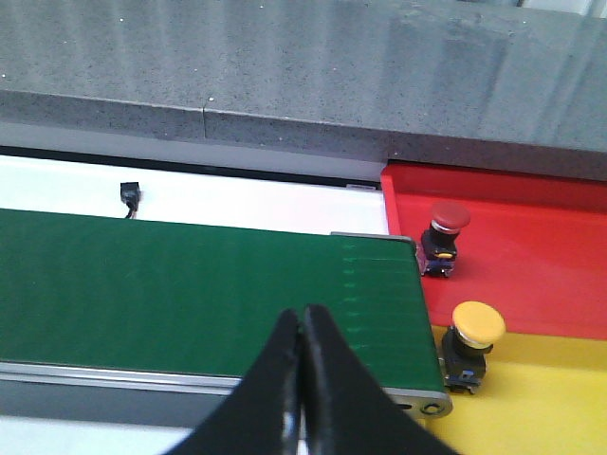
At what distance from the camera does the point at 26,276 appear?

The camera sees the point at 26,276 at a depth of 36.1 cm.

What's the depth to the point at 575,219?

The point at 575,219 has a depth from the camera of 58.1 cm.

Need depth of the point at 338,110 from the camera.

The point at 338,110 is at a depth of 56.1 cm.

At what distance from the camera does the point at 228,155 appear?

The point at 228,155 sits 59.2 cm from the camera.

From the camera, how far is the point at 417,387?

The point at 417,387 lies at roughly 31.3 cm from the camera.

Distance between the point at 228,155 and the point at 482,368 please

The distance separating the point at 228,155 and the point at 482,368 is roughly 37.9 cm.

